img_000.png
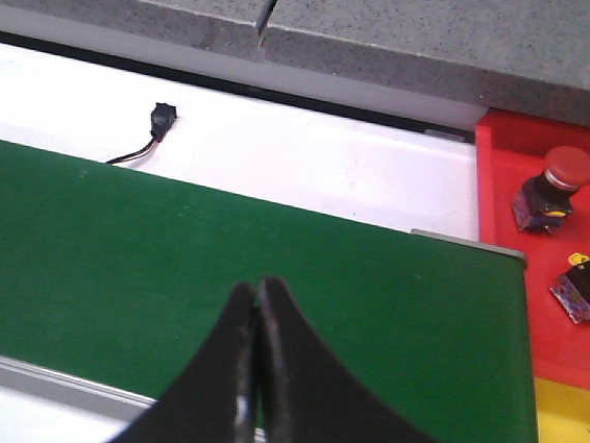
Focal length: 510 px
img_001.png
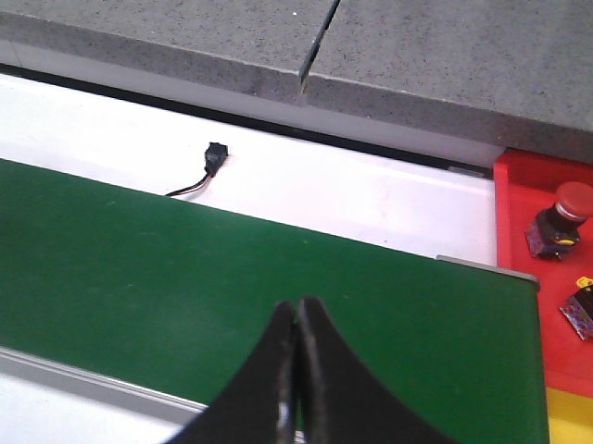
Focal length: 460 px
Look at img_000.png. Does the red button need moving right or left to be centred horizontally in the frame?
Left
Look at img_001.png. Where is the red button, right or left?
Right
